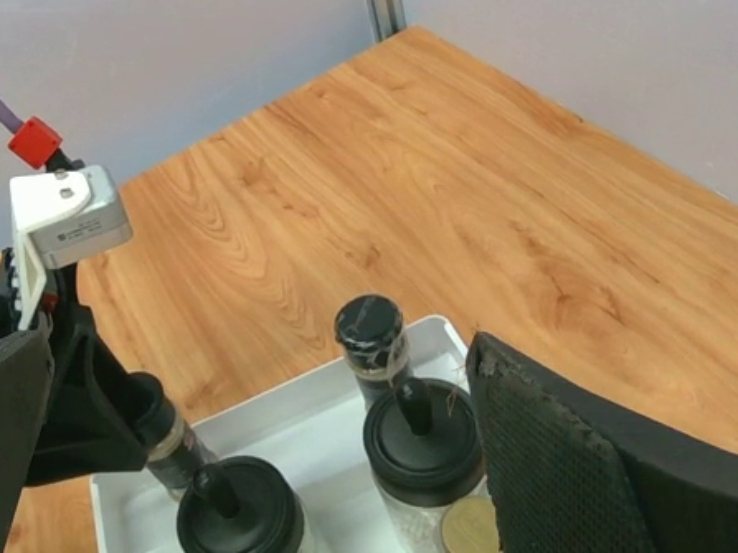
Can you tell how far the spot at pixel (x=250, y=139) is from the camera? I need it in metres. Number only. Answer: 0.768
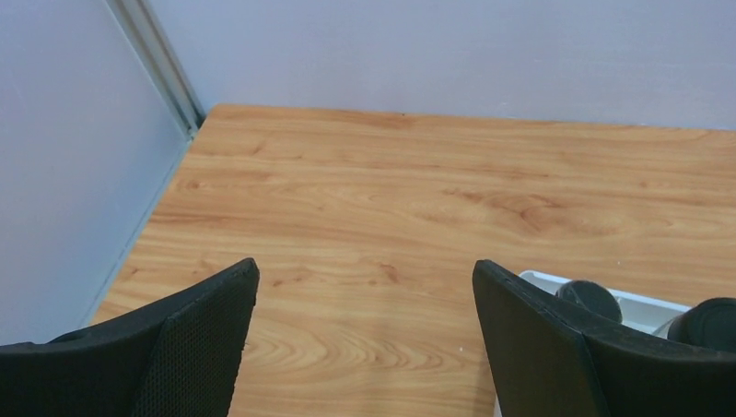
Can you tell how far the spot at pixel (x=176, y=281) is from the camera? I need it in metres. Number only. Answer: 0.410
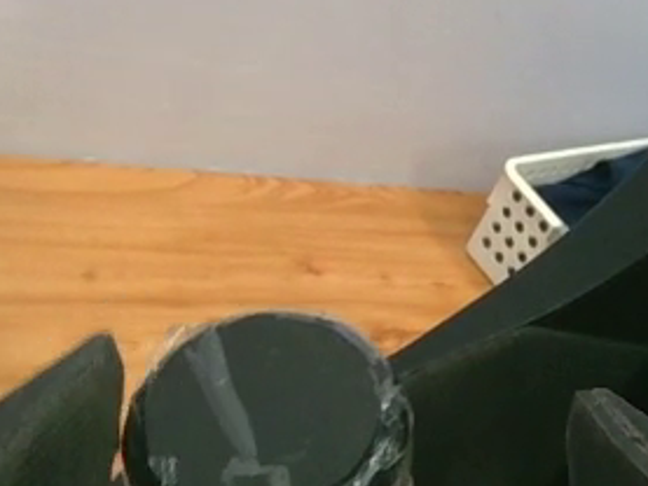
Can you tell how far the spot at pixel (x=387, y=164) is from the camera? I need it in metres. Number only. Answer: 0.756
